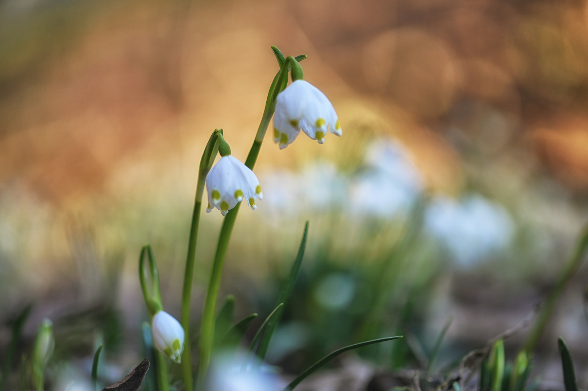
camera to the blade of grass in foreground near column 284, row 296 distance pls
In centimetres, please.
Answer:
around 15.3 cm
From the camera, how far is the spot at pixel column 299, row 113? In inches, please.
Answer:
around 4.9 in
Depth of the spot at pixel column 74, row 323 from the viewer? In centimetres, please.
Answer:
around 22.5 cm
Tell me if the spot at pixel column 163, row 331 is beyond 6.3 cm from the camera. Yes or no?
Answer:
yes
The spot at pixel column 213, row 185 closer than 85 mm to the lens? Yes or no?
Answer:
no
